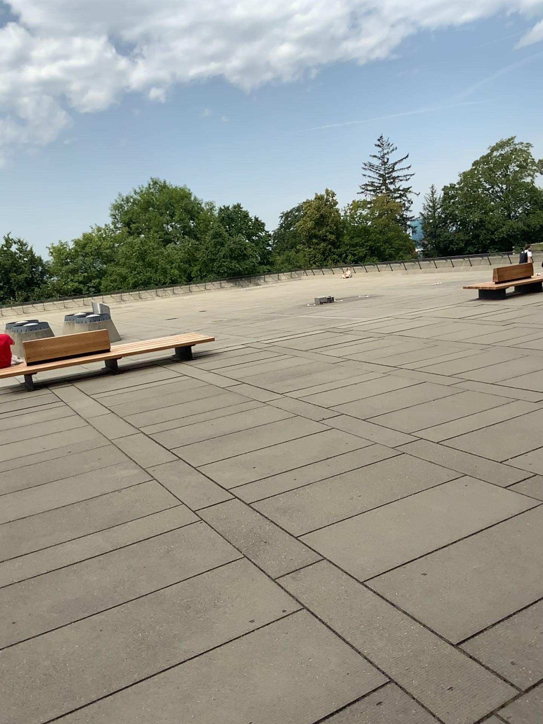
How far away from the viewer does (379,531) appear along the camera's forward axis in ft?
13.9

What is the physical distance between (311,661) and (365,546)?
1.18 m

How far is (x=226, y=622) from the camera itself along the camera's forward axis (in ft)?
11.1

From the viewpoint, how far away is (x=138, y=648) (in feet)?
10.6

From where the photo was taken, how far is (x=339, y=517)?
4547 mm

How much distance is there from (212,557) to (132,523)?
37.6 inches

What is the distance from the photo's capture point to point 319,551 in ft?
13.3

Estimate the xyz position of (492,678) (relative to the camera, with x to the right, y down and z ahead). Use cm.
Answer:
(100, 145, 273)

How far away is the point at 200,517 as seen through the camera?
4.80 meters

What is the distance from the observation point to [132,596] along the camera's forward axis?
3738 mm

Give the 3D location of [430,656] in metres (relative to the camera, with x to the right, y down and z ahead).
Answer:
(0.76, 1.43, 2.91)

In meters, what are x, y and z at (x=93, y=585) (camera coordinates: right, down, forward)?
(-1.16, 1.46, 3.90)

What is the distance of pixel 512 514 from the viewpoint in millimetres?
4250

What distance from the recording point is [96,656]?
10.5ft
